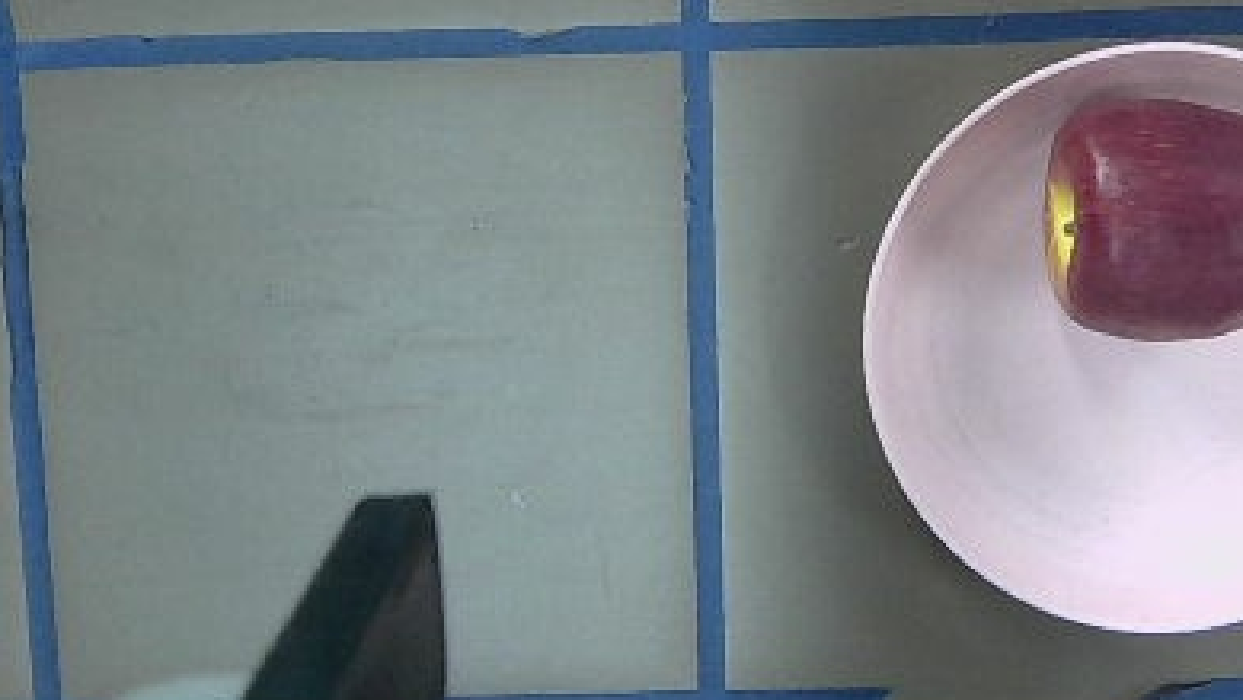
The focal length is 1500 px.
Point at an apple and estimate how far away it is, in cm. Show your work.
Pixel: (1167, 196)
Edge pixels: (1169, 100), (1169, 340)
Span in the image = 340 - 100 = 240 px
Real span ≈ 7.2 cm
Distance = focal length × real span / span in the image = 1500 × 7.2 / 240 = 45.0 cm
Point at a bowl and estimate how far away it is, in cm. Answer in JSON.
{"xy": [1139, 484], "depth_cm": 51.5}
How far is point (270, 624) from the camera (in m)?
0.53
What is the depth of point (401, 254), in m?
0.52
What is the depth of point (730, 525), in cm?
52.4
